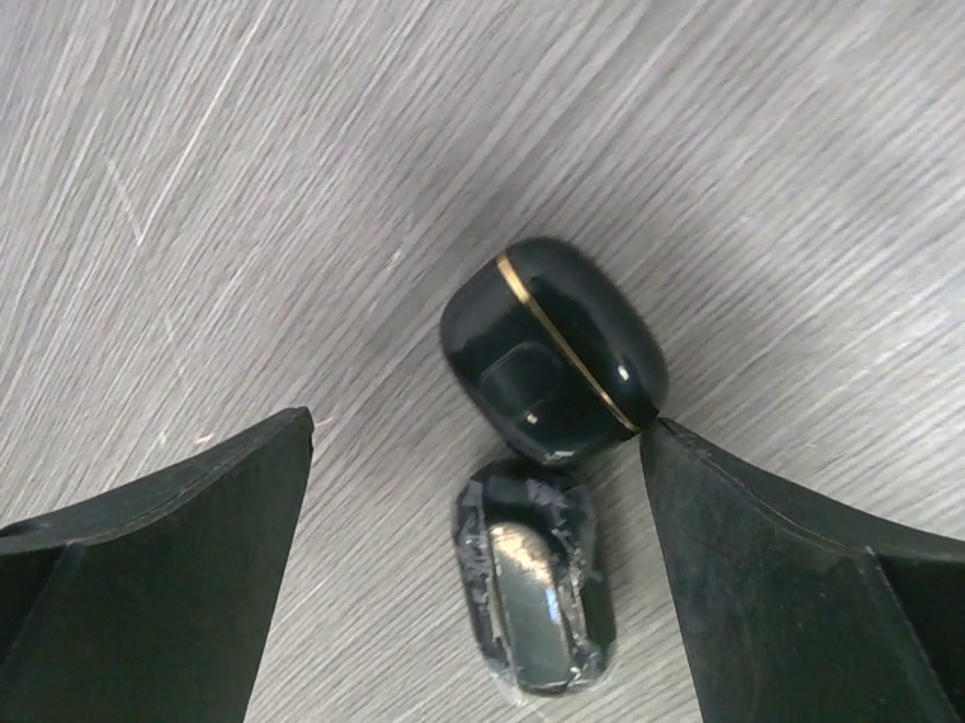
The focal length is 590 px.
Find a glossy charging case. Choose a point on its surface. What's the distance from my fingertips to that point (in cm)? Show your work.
Where the fingertips would meet: at (473, 432), depth ≈ 14.9 cm
Glossy charging case: at (548, 347), depth ≈ 13.1 cm
Forward = object depth − fingertip depth = 13.1 − 14.9 = -1.8 cm
Right of the fingertips ≈ 1.7 cm
Down from the fingertips ≈ -2.1 cm
Total distance = √(forward² + right² + down²) = √((-1.8)² + 1.7² + (-2.1)²) = 3.2 cm
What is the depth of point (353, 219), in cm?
16.3
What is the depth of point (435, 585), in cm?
18.3
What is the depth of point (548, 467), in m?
0.15
